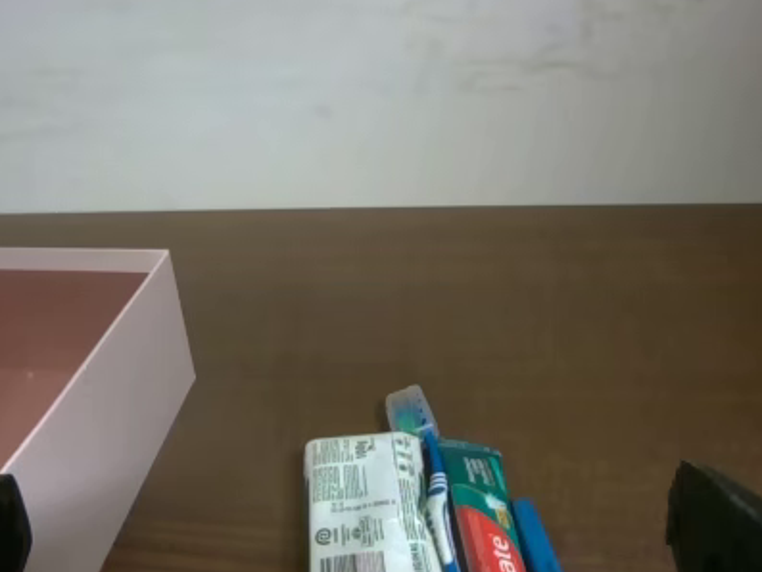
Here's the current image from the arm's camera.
Projected onto the approach axis, the distance from the fingertips to the blue toothbrush at (409, 413) comes to 21.2 centimeters.
Relative to my fingers, the blue toothbrush at (409, 413) is on my right.
